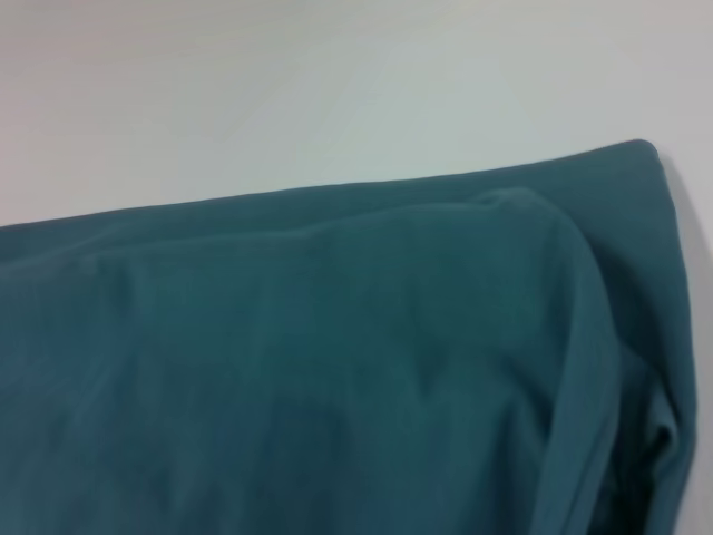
**Question:** Compare the depth of point (323,49) and point (632,270); which is closer to the camera? Use a full sentence.
**Answer:** Looking at point (323,49) and point (632,270), what sits nearer the lens is point (632,270).

**Question:** Please report the distance between the lens and the shirt @ (311,368). Use a full sentence.
**Answer:** The shirt @ (311,368) sits 29.9cm from the camera.

**Question:** depth from camera for point (390,110)
Use a full sentence.
**Answer:** From the lens, point (390,110) is about 40.7cm away.

**Question:** Give the depth of point (61,81) relative to the camera. Use a full sentence.
**Answer:** Point (61,81) is at a depth of 53.2cm.

**Question:** What's the distance to point (431,371) from the camera position? Use a full sentence.
**Answer:** From the viewpoint of this photo, point (431,371) is 28.3cm away.

**Question:** From where this photo was taken, how far away is point (623,275)? Use a full sentence.
**Answer:** The distance from the camera to point (623,275) comes out to 29.3cm.

**Question:** what depth is point (612,280) at
Use a full sentence.
**Answer:** The camera is separated from point (612,280) by 29.4cm.

